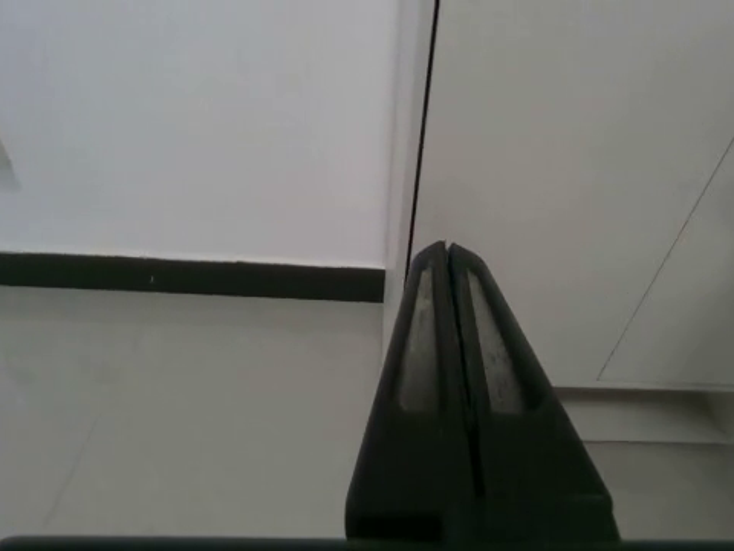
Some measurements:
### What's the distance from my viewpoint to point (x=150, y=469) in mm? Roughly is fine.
approximately 632 mm

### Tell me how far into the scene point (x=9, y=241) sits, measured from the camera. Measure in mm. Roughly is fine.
approximately 788 mm

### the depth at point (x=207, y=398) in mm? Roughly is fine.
approximately 704 mm

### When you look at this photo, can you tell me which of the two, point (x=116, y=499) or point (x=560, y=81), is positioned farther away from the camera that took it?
point (x=116, y=499)

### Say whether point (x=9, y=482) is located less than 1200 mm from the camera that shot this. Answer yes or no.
yes

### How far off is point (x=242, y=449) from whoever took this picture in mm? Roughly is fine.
approximately 654 mm

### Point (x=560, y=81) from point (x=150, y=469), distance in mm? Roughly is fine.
approximately 626 mm

